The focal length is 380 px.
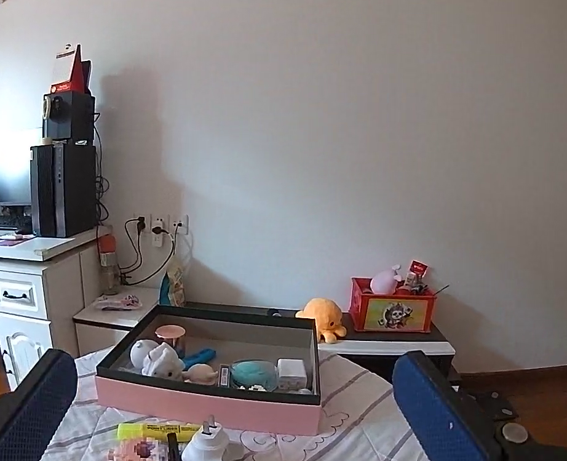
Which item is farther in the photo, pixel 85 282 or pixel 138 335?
pixel 85 282

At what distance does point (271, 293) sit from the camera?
65.66 inches

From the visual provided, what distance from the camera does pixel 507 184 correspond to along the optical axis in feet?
5.27

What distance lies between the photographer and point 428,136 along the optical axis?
158.2 centimetres

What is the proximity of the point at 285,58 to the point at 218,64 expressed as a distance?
297mm

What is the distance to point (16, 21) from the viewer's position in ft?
4.86

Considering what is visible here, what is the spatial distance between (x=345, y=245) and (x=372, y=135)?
490 millimetres

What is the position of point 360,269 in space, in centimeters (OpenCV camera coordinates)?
(34.4, 17.1, 165.6)

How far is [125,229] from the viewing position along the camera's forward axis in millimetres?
1614

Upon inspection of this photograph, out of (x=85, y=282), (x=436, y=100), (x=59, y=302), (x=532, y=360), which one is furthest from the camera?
(x=532, y=360)

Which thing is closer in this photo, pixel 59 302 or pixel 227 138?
pixel 59 302

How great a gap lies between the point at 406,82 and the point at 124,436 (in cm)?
166.7

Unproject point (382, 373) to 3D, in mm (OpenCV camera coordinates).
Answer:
(385, 532, 1332)

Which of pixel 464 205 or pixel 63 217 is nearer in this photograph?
pixel 63 217

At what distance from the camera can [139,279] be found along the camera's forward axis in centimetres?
163.8

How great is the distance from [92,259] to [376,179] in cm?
126.2

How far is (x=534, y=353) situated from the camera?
1721 millimetres

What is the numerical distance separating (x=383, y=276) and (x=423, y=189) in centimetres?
43.7

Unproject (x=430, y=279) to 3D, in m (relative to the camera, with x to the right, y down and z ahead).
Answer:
(0.689, 0.217, 1.662)

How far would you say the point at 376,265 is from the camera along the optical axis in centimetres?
165.3

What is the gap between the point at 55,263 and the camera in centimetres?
117.4

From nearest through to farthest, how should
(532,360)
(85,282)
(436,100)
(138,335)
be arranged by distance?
(138,335) < (85,282) < (436,100) < (532,360)

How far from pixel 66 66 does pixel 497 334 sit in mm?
2382
